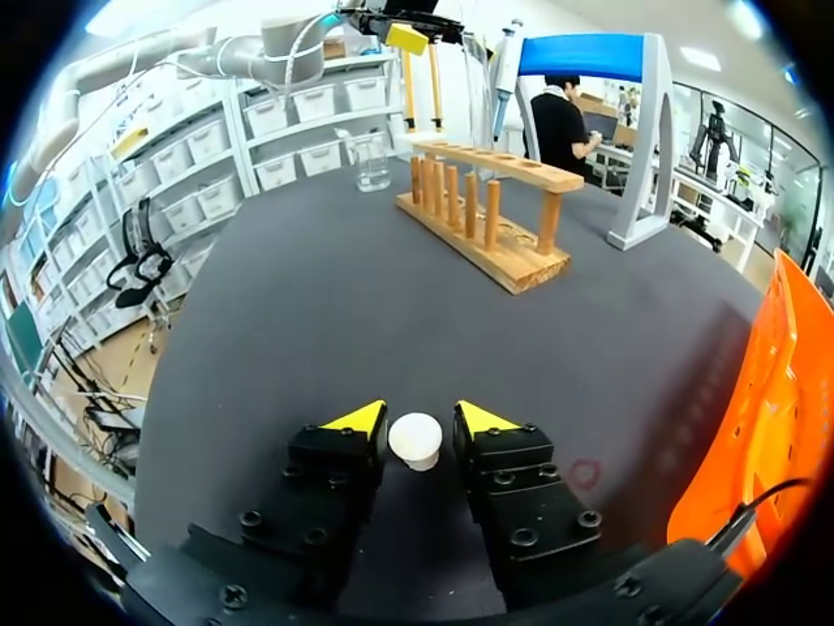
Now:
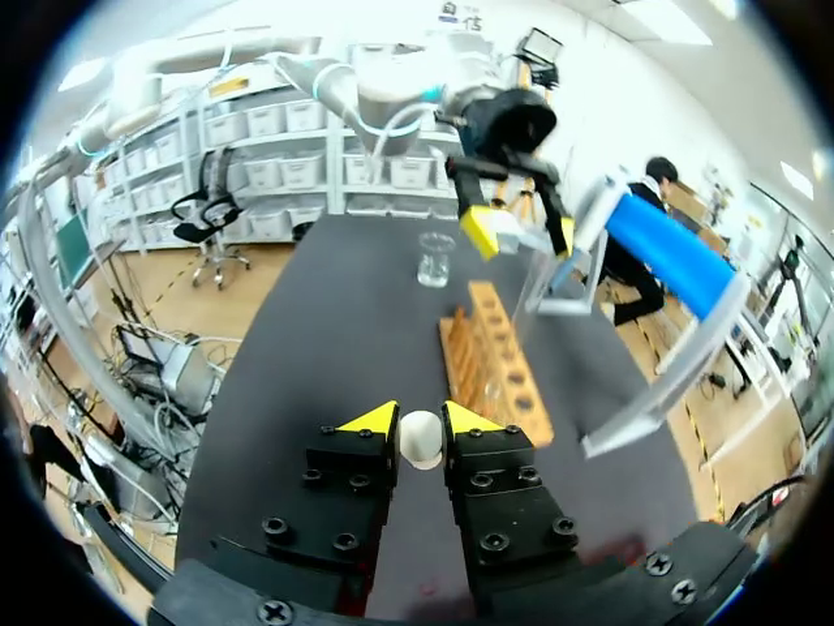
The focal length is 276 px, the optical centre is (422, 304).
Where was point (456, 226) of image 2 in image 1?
[382, 159]
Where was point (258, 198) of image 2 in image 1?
[185, 243]
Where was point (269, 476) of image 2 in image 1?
[232, 414]
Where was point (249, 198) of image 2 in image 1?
[177, 246]
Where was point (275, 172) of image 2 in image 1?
[194, 208]
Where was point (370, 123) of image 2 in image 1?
[276, 54]
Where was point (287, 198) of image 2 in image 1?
[212, 232]
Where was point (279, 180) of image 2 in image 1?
[200, 214]
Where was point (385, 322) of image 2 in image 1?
[339, 220]
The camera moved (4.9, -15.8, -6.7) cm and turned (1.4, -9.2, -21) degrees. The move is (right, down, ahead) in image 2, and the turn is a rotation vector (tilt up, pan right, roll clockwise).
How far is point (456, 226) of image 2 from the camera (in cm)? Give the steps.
Same point in image 1: (382, 159)
Lens distortion: too large to triangulate
Depth ≈ 76.9 cm
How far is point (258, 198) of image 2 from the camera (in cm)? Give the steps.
Same point in image 1: (185, 243)
Lens distortion: too large to triangulate
Depth ≈ 200.9 cm
